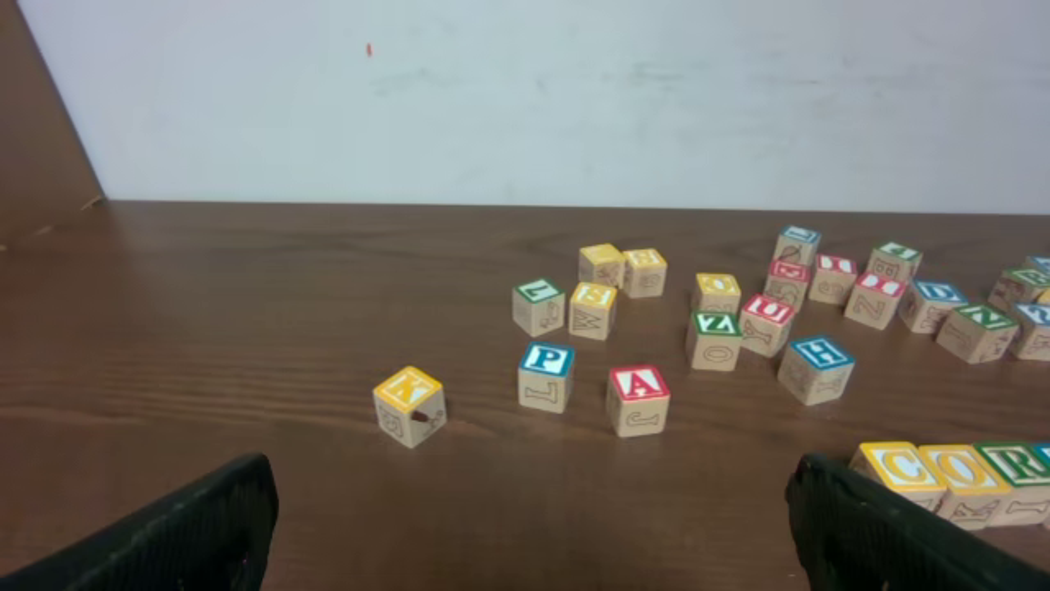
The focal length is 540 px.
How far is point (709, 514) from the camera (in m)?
0.277
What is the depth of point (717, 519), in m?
0.274
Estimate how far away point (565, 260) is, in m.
0.509
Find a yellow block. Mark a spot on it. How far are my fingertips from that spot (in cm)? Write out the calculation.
Where the fingertips would meet: at (523, 484), depth ≈ 9.5 cm
Yellow block: at (410, 386), depth ≈ 31.6 cm
Ahead = object depth − fingertip depth = 31.6 − 9.5 = 22.1 cm
Right of the fingertips ≈ -6.9 cm
Down from the fingertips ≈ 2.0 cm
Total distance = √(ahead² + right² + down²) = √(22.1² + (-6.9)² + 2.0²) = 23.2 cm
